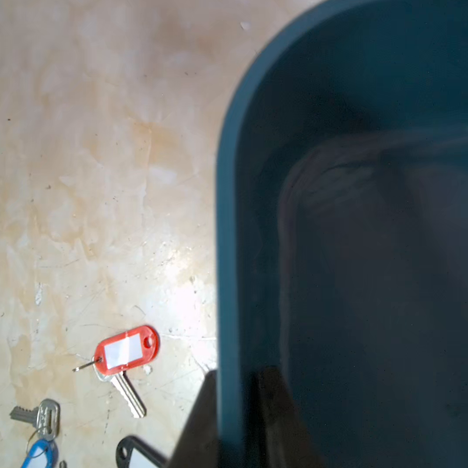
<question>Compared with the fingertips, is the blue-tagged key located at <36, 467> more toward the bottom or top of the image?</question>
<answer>bottom</answer>
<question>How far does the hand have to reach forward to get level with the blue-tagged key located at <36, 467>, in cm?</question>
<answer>5.4</answer>
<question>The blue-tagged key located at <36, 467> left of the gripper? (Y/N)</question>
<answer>Y</answer>
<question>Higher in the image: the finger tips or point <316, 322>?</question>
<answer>point <316, 322></answer>
